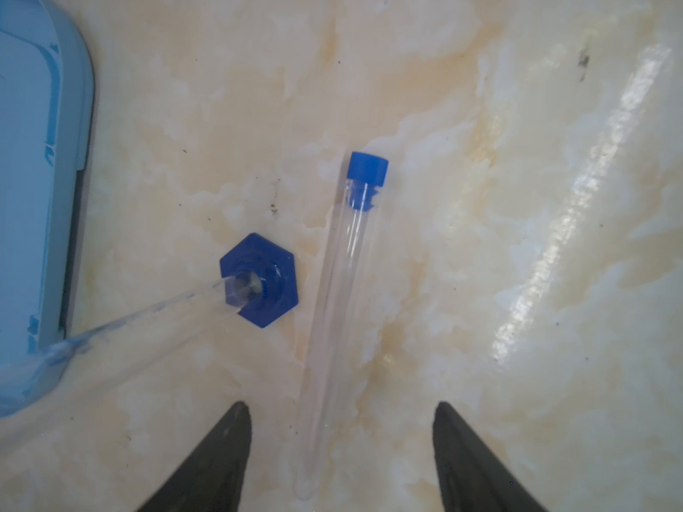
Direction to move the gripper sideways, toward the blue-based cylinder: left.
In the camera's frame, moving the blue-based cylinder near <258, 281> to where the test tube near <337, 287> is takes 3.7 centimeters to the right, 0.3 centimeters down and 0.1 centimeters forward.
